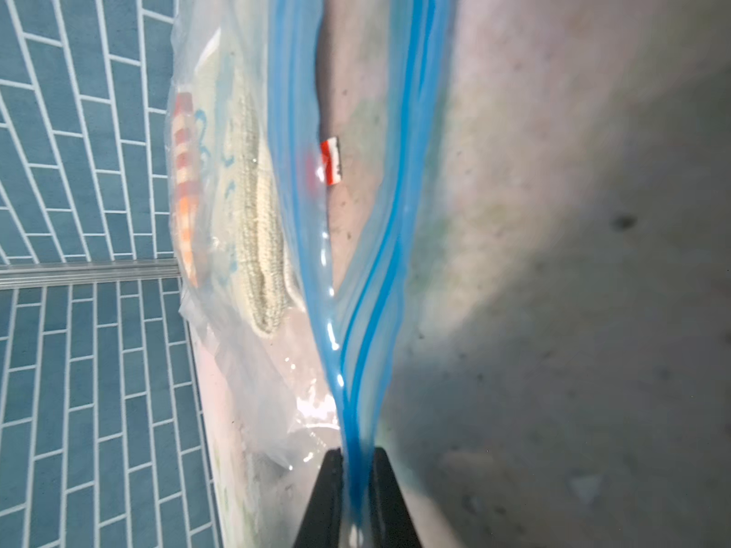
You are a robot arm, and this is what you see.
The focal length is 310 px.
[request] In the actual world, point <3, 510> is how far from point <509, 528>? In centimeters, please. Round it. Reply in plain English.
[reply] As the crow flies, point <3, 510> to point <509, 528> is 73 cm.
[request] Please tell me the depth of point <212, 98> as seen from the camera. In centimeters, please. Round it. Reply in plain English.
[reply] The camera is separated from point <212, 98> by 17 cm.
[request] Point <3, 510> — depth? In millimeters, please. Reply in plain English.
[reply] Relative to the camera, point <3, 510> sits at a depth of 423 mm.
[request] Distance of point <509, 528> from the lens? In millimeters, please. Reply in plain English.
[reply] Measured from the camera, point <509, 528> is 71 mm away.
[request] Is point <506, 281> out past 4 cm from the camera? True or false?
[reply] true
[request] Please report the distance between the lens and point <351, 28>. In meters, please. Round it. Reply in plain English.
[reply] In this image, the depth of point <351, 28> is roughly 0.10 m.
